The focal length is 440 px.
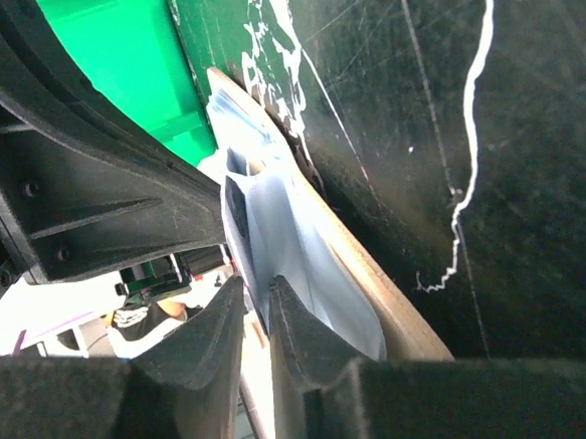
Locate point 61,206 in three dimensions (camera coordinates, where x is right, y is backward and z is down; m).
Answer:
(-0.087, -0.157, -0.005)

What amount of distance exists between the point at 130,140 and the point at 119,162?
0.049ft

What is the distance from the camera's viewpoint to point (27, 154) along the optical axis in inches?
5.70

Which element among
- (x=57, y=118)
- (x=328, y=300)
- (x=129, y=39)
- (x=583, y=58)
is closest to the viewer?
(x=583, y=58)

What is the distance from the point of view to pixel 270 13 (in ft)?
0.33

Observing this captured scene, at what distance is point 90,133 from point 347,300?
104 mm

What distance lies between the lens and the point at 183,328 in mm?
94

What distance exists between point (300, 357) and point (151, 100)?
0.25 m

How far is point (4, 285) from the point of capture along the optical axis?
152mm

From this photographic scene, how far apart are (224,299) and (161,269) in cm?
38.8

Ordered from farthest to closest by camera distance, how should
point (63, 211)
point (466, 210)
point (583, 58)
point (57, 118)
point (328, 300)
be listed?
point (63, 211) > point (57, 118) > point (328, 300) > point (466, 210) > point (583, 58)

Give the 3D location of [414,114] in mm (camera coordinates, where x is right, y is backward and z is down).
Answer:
(17, -62, -15)

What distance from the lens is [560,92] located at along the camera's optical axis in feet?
0.13

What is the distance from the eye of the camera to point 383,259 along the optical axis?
0.310 ft

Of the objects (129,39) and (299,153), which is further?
(129,39)

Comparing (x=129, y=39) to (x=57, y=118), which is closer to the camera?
(x=57, y=118)

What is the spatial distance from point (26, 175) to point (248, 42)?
9.2 centimetres

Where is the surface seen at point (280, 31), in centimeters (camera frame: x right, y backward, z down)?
(-0.3, -9.9, -4.2)

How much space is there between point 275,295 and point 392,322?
0.04 meters

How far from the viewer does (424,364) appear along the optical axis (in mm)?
34

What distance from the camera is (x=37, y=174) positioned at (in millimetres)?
149

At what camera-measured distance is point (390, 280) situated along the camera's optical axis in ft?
0.29
